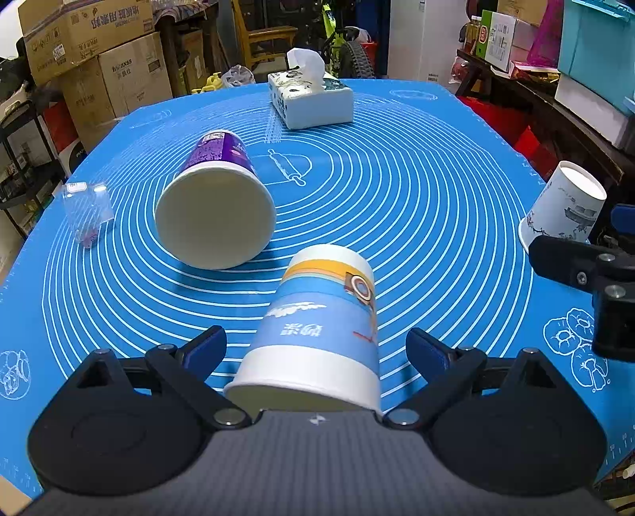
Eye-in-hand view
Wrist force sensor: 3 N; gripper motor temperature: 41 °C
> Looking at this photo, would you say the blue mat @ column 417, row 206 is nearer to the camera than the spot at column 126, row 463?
No.
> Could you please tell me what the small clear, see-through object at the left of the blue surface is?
A clear plastic cup
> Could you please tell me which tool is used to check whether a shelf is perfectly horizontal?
A spirit level
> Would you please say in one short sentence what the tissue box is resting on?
The tissue box is on the blue mat.
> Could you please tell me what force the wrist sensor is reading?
The wrist force sensor is reading 3 N.
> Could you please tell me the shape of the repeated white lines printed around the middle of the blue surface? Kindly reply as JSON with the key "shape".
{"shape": "circle"}
